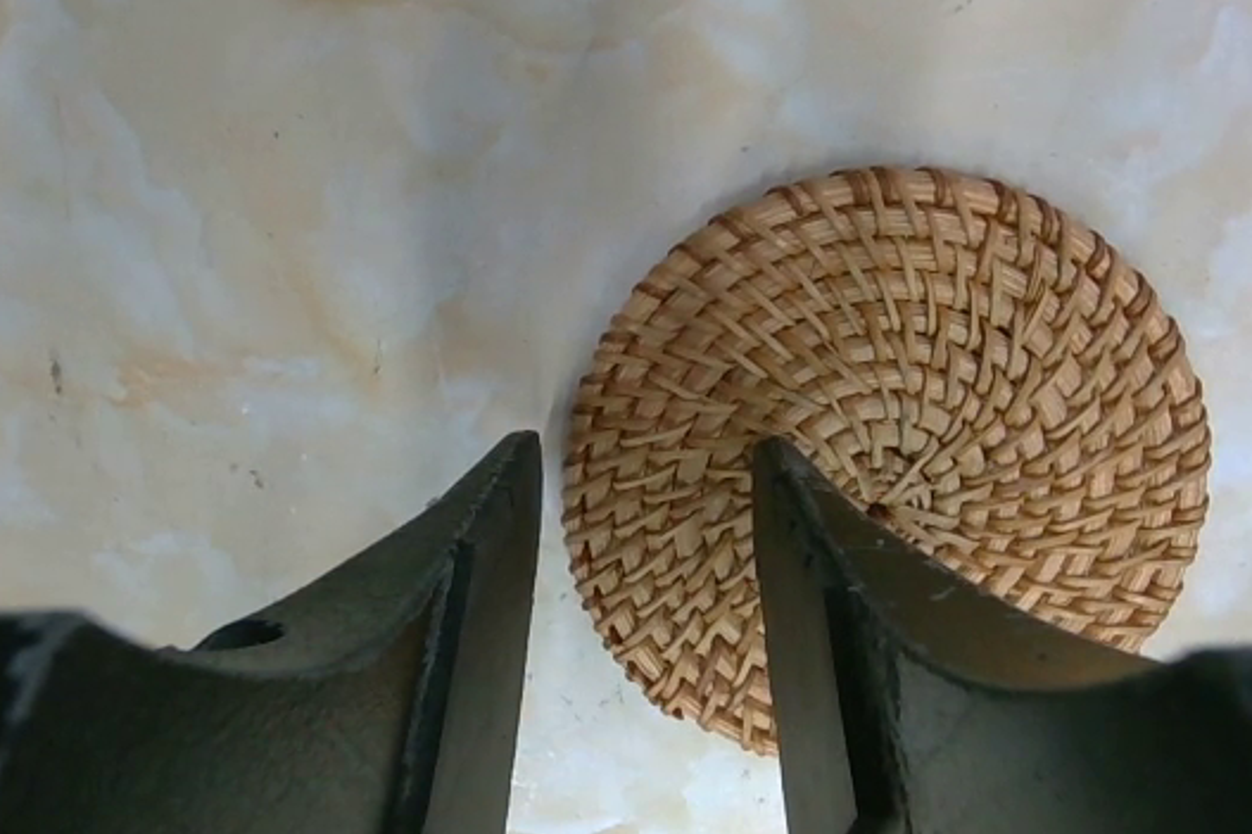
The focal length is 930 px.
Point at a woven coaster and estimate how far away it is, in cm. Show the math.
Position in the image: (953, 345)
Opposite edges: (566, 529), (1183, 355)
Apparent size = √((1183 − 566)² + (529 − 355)²) = 641 px
Actual size ≈ 10.4 cm
Depth = focal length × actual size / apparent size = 930 × 10.4 / 641 = 15.1 cm
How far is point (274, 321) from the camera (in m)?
0.155
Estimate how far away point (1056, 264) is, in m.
0.145
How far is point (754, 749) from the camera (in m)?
0.168
